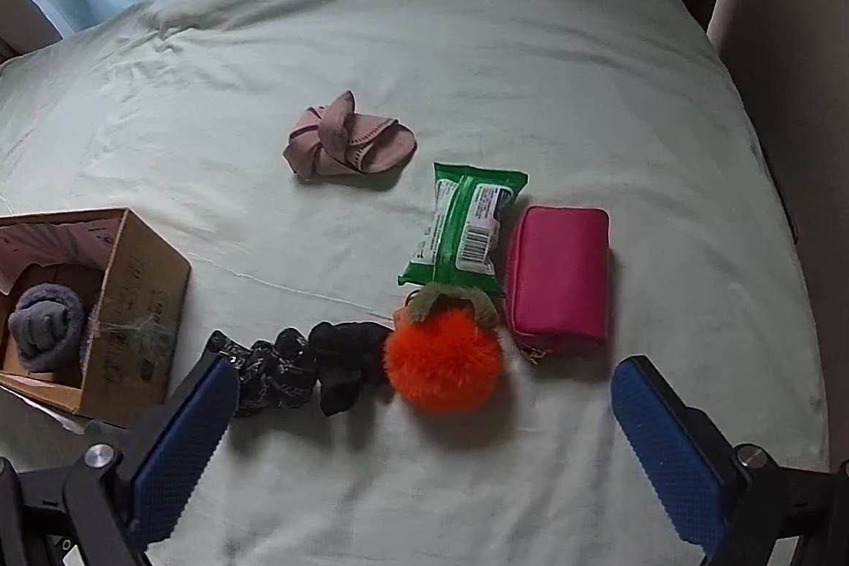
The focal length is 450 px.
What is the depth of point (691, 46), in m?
0.408
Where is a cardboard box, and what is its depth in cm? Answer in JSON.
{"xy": [120, 266], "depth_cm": 28.2}
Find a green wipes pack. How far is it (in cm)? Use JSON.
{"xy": [462, 234], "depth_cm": 30.8}
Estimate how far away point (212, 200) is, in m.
0.411
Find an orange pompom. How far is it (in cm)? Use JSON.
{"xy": [442, 361], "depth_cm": 25.0}
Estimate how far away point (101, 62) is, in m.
0.624
